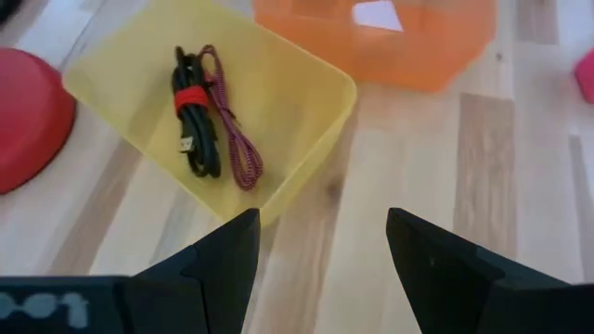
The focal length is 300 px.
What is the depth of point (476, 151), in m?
0.251
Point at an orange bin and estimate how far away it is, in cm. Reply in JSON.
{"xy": [403, 43], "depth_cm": 23.0}
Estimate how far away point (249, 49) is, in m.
0.259
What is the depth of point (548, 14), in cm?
30.5
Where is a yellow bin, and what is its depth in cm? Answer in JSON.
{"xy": [291, 93], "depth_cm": 26.3}
